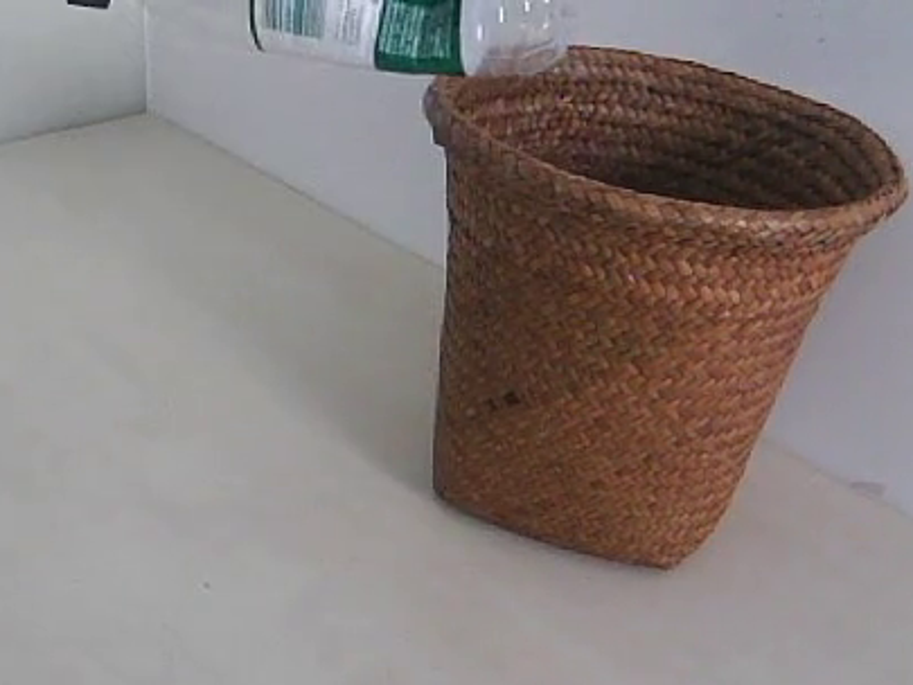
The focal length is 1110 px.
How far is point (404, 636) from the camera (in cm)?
60.1
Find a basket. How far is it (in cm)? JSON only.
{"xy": [627, 339], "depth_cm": 55.5}
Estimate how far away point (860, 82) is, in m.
0.644
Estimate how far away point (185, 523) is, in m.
0.655
